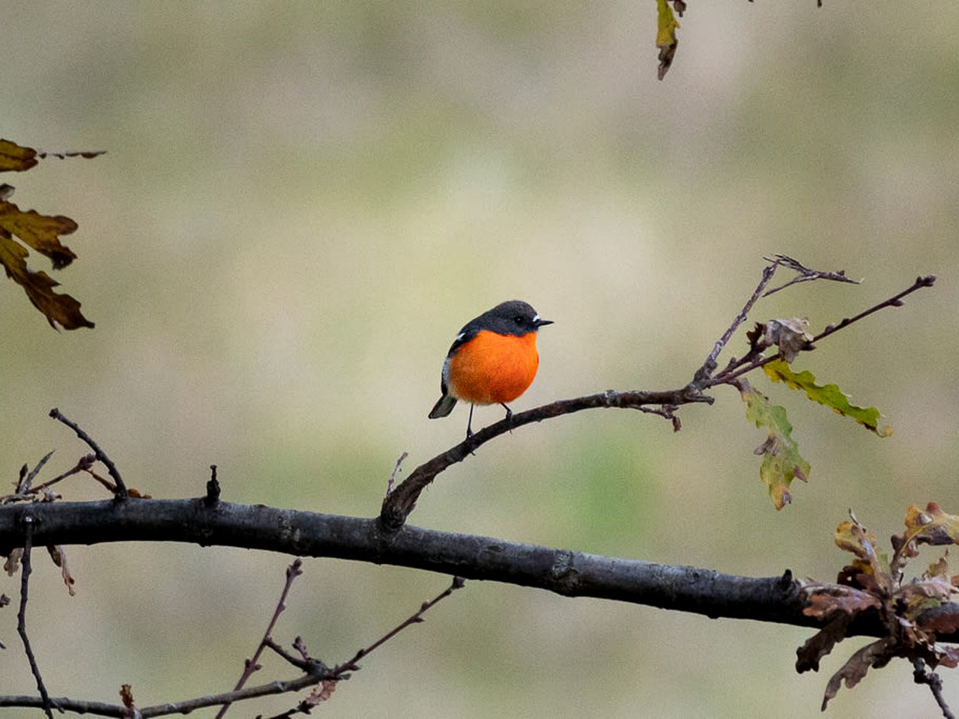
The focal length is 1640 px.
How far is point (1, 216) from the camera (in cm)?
90.9
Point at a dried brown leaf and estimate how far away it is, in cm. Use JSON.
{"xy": [936, 529], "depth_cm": 106.5}
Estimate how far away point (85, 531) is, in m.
1.096
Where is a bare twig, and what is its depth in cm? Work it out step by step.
Location: (821, 335)
Opposite edges: (703, 387), (936, 279)
Size in pixels = sqrt((936 - 703)^2 + (387 - 279)^2) = 257 px
Real size: about 14.9 cm
Depth = focal length * real size / size in pixels = 1640 * 14.9 / 257 = 95.1 cm
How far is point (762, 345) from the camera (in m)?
0.957
